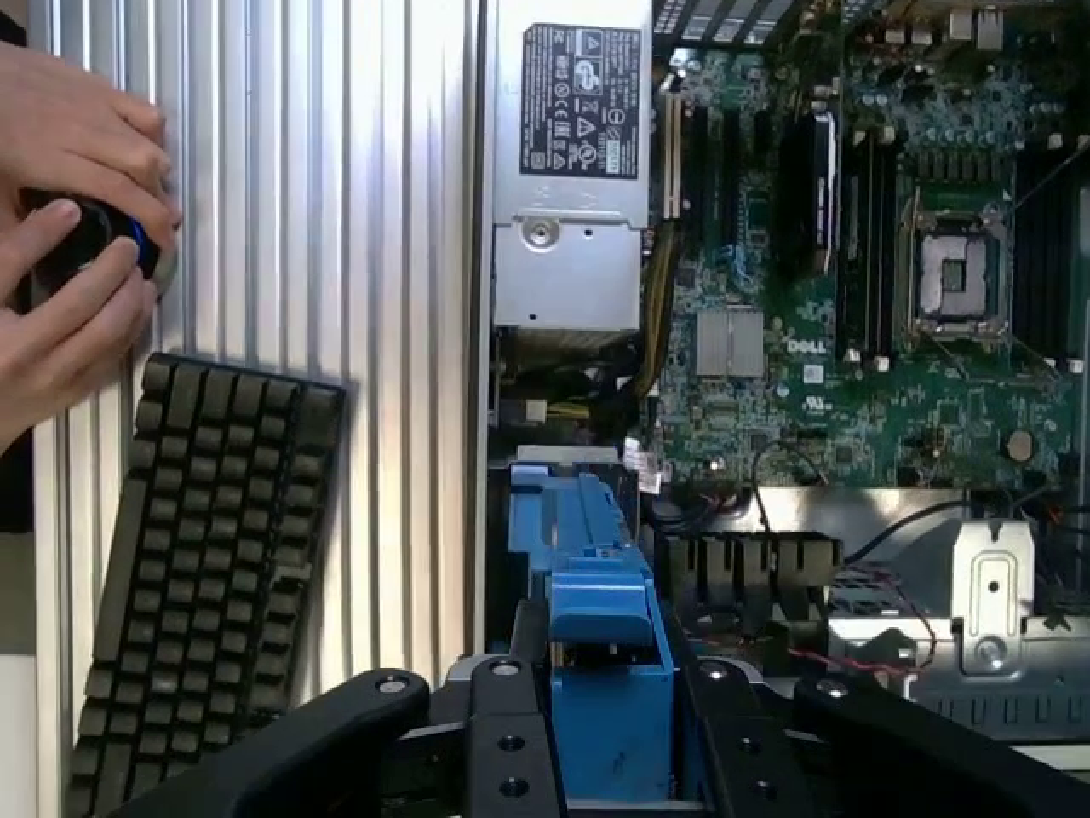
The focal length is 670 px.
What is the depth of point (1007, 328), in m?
0.450
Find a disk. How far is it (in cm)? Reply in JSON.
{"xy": [596, 581], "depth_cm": 13.3}
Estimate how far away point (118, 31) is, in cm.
43.5
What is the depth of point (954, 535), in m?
0.371
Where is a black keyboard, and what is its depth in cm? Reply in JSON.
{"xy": [206, 564], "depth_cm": 41.1}
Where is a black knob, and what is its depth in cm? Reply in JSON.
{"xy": [86, 239], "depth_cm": 38.5}
